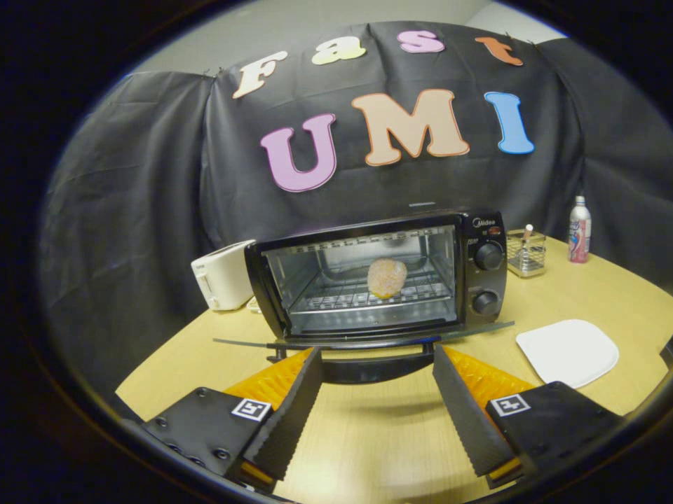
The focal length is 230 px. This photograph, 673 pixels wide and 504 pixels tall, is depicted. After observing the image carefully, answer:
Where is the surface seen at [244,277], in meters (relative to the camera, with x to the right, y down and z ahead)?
(-0.249, 0.074, 0.577)

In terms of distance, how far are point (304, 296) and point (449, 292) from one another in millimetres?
241

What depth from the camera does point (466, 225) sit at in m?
0.23

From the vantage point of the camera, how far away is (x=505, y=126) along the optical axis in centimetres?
52.1

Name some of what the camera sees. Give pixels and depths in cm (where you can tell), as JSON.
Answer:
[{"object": "food", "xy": [386, 278], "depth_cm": 31.2}, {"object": "door handle", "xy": [375, 367]}]

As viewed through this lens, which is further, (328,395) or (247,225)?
(247,225)

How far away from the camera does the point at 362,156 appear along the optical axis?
0.70m

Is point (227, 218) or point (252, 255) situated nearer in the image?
point (252, 255)

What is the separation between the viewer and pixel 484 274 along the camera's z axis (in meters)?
0.24

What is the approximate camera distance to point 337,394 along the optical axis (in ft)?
0.76

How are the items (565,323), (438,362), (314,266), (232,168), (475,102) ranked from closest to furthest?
(438,362)
(565,323)
(314,266)
(475,102)
(232,168)

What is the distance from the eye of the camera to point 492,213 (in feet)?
0.72

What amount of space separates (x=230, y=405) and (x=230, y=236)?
971 mm

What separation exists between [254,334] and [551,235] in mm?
1037

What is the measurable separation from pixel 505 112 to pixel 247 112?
102.8 cm

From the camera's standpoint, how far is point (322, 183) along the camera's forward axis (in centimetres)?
77.5

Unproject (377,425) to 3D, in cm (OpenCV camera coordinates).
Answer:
(3.1, 20.9, 17.2)

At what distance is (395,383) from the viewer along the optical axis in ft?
0.76
